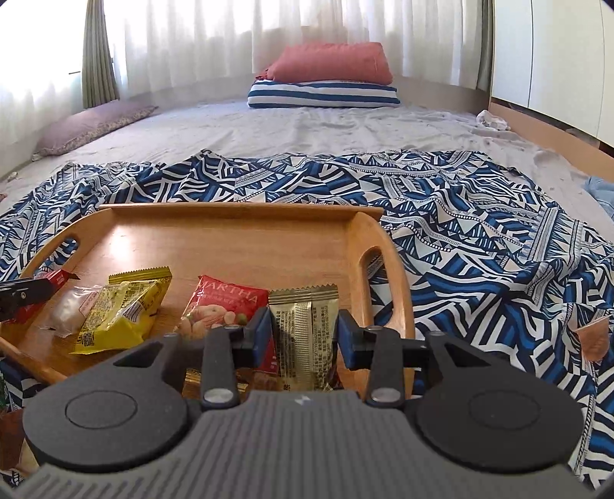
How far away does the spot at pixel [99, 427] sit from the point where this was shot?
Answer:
Around 1.5in.
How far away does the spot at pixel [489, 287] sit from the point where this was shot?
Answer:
Around 8.2in.
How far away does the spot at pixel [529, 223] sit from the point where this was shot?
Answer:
Around 12.9in.
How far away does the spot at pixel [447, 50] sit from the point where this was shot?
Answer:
Around 45.5in.
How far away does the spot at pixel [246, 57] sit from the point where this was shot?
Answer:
Around 50.5in.
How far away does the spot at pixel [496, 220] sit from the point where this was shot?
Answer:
Around 13.1in.
